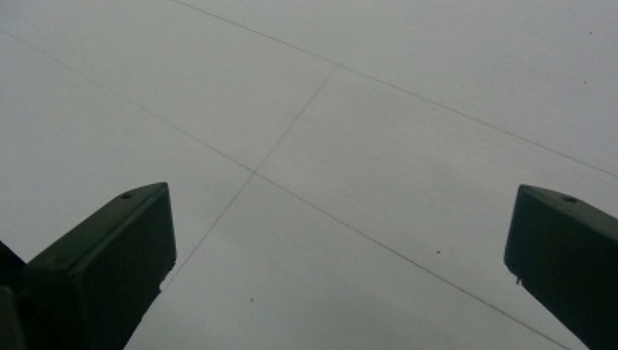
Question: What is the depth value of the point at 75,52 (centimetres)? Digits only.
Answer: 26.5

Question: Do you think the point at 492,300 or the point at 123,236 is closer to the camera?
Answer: point at 123,236

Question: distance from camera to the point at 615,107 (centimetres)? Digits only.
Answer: 19.8

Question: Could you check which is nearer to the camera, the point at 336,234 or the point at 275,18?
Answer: point at 336,234

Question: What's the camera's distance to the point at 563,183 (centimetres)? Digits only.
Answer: 18.2

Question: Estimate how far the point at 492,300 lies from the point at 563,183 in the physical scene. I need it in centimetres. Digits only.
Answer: 7.5

